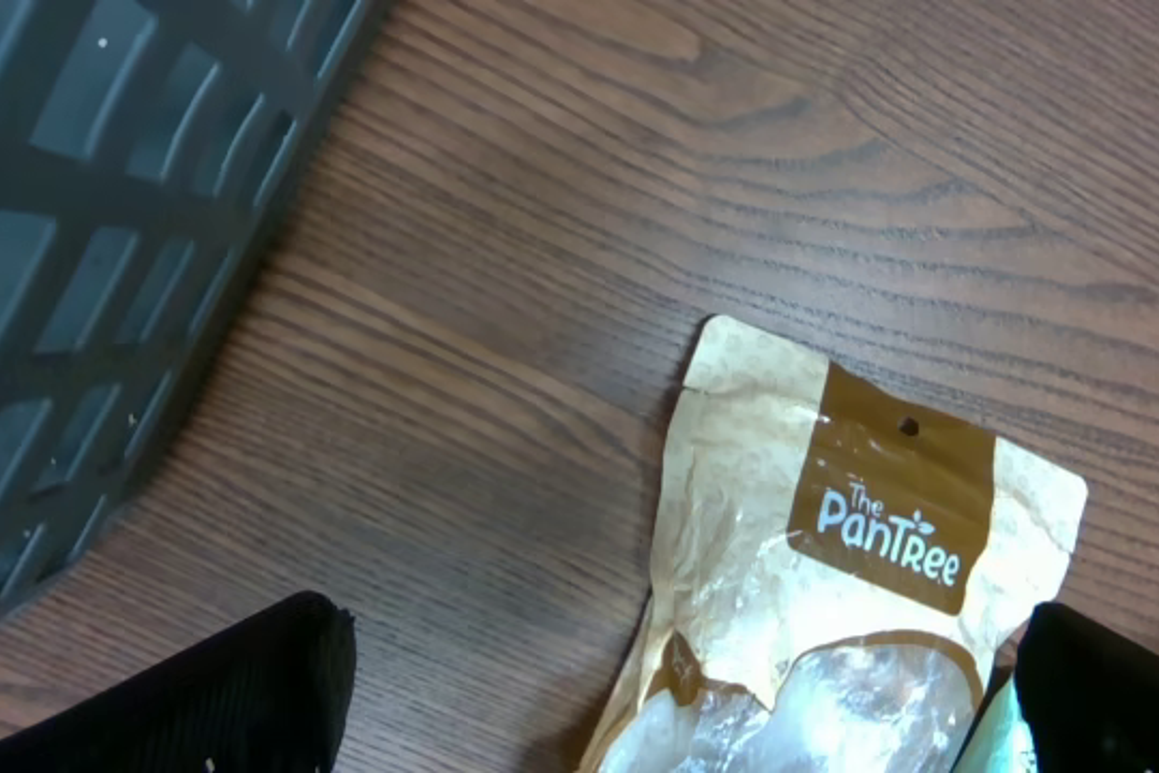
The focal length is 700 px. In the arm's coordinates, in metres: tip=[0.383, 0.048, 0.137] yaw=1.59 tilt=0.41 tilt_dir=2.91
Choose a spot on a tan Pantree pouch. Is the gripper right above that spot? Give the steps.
Tan Pantree pouch: at (868, 527)
Where the gripper would land: (627, 462)
Offset right in the image ≈ 0.073 m
Offset up in the image ≈ -0.016 m
Image right, in the arm's axes = (cos(yaw), sin(yaw)) = (cos(1.59), sin(1.59)) = (-0.019, 1.000)
Image up, in the arm's axes = (-sin(yaw), cos(yaw)) = (-1.000, -0.019)
Move = offset right * image right + offset up * image up = 0.073 * (-0.019, 1.000) + (-0.016) * (-1.000, -0.019) = (0.015, 0.073) m
New position = tip + move = (0.383, 0.048) + (0.015, 0.073) = (0.398, 0.121) m
Length of the move = sqrt(0.015^2 + 0.073^2) = 0.075 m
Lined up (within 0.02 m)? 0.075 >= 0.02, so no
